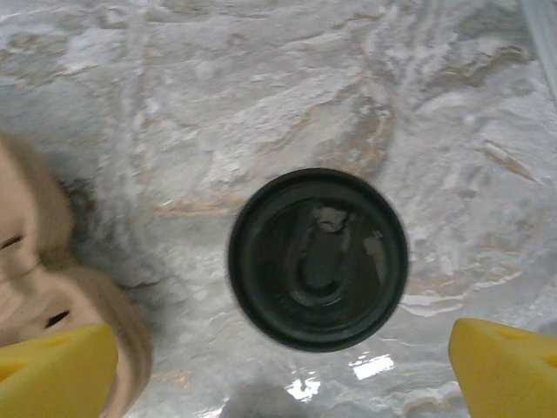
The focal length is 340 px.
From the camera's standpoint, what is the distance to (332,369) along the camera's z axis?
0.27m

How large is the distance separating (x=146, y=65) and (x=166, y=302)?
194 millimetres

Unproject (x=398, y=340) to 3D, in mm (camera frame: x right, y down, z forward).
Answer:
(95, 106, 272)

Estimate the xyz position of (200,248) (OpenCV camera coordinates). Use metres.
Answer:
(-0.064, 0.032, 0.273)

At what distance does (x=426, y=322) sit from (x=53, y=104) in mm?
352

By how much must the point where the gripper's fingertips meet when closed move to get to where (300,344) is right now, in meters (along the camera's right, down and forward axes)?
(0.009, 0.029, 0.069)

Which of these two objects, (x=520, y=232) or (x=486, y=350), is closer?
(x=486, y=350)

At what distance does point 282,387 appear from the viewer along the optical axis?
0.27 metres

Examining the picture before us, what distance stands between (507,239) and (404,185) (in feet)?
0.31

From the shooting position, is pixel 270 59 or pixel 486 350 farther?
pixel 270 59

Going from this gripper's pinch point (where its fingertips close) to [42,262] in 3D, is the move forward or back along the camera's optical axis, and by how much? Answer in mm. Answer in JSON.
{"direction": "forward", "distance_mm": 111}

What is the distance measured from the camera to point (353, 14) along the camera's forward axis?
0.28 metres

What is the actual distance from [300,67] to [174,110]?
109 mm

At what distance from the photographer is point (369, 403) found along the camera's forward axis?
0.887ft

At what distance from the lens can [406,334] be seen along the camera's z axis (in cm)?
27.2

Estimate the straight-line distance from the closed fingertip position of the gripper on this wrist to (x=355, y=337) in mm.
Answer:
83

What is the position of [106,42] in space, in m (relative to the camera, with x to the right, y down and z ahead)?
(-0.143, -0.138, 0.278)

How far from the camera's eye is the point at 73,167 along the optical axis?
0.28 metres

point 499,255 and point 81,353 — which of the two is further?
point 499,255

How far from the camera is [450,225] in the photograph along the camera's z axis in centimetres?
27.5

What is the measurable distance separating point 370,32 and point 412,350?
26.2cm

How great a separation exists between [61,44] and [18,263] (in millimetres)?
187

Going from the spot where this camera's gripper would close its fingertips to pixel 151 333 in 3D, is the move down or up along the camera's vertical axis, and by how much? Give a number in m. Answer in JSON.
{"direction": "down", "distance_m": 0.064}

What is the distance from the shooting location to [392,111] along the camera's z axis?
0.911 ft

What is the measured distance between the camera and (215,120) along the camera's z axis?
0.908ft
